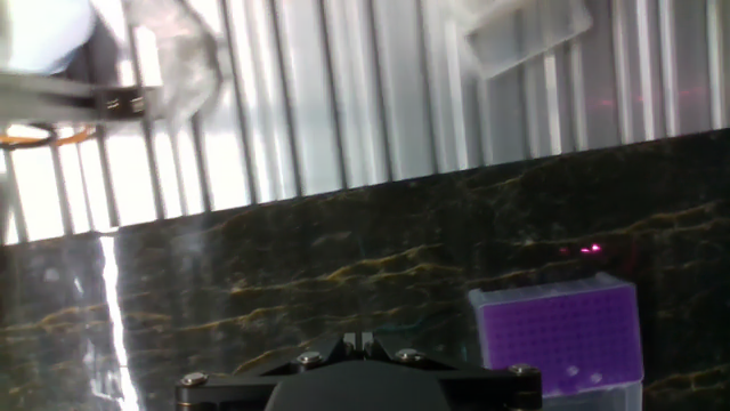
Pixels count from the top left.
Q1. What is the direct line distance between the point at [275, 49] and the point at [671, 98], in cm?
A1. 33 centimetres.

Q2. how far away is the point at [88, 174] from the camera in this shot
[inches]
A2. 17 inches.

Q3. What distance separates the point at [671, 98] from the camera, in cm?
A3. 44 centimetres.

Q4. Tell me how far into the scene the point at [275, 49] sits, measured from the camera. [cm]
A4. 42 centimetres.

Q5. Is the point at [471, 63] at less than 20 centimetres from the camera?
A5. No.

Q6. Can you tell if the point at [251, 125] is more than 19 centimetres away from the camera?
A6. Yes.

